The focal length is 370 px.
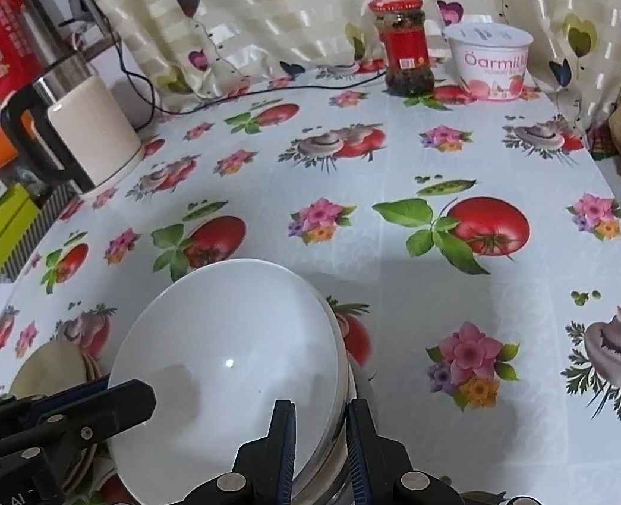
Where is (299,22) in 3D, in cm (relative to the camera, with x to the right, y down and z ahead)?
(-1.9, -37.4, 50.5)

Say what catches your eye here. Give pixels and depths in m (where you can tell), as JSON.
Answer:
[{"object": "white bowl", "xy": [227, 363], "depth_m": 0.169}, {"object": "metal bowl", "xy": [334, 497]}]

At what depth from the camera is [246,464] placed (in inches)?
3.14

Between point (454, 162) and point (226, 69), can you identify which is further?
point (226, 69)

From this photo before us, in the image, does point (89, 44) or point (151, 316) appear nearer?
point (151, 316)

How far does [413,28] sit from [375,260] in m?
0.304

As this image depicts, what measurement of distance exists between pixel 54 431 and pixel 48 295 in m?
0.400

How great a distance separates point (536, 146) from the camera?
1.041 feet

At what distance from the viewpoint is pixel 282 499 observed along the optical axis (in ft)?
0.225

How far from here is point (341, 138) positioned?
0.406 metres

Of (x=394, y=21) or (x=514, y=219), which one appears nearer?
(x=514, y=219)

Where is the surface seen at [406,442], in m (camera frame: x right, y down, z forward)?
(0.054, 0.104, 0.178)

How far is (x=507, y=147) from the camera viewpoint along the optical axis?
12.79 inches

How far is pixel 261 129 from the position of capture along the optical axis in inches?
18.98

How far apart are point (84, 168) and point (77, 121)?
0.079m

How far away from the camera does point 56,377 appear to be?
0.863 ft

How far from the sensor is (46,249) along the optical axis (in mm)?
482

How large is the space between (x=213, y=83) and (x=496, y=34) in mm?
490
